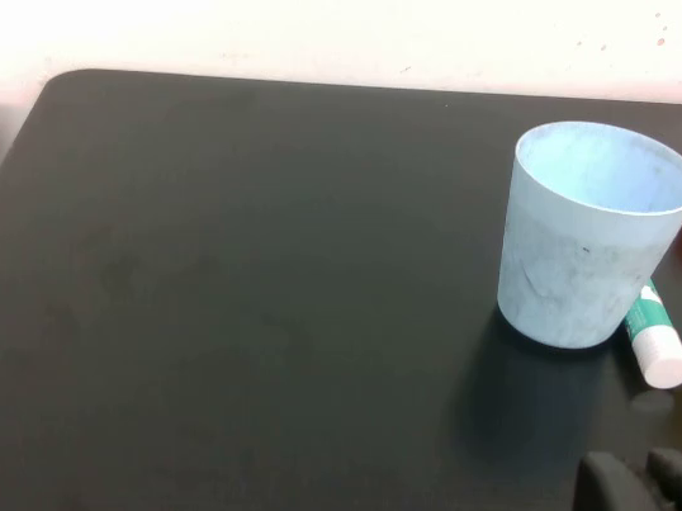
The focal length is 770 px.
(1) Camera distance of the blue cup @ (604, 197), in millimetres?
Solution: 381
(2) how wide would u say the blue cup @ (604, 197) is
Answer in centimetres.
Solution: 7.0
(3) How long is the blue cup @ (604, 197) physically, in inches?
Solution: 4.2
